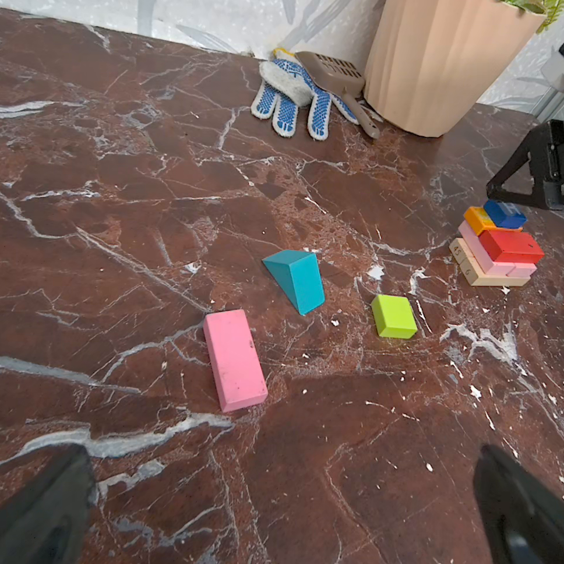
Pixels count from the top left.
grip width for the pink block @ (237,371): 0.031 m.
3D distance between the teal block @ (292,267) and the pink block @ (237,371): 0.090 m.
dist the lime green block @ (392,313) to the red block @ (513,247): 0.162 m.
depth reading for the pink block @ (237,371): 0.259 m.
